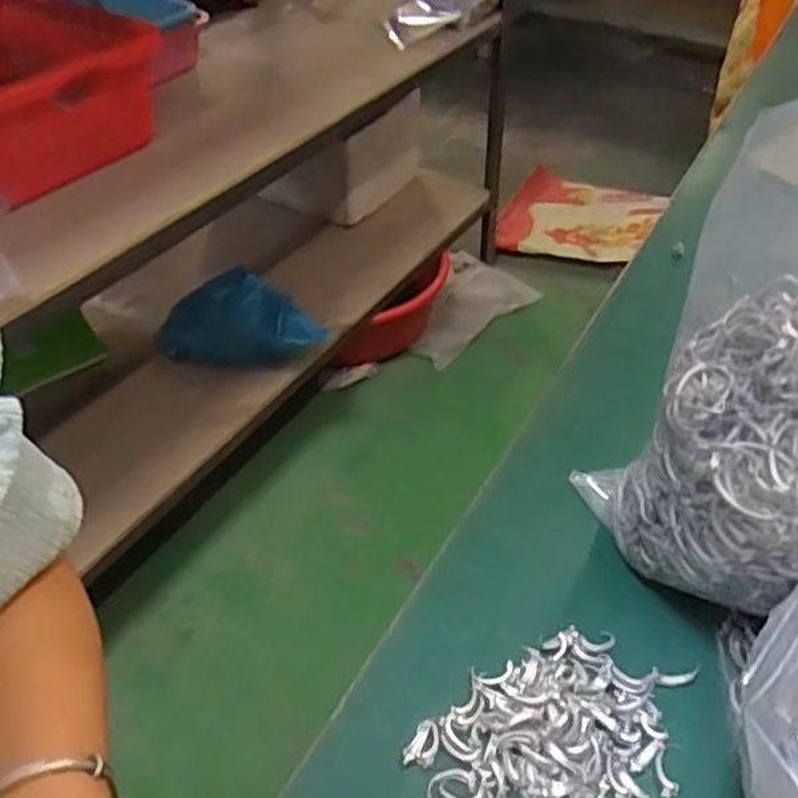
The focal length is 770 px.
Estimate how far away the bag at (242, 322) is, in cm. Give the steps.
Edge pixels: (158, 332), (328, 331)
Real size ≈ 27.4 cm
Size in the image = √((328 − 158)² + (332 − 331)²) = 170 px
Depth = focal length × real size ÷ size in the image = 770 × 27.4 ÷ 170 = 124.1 cm
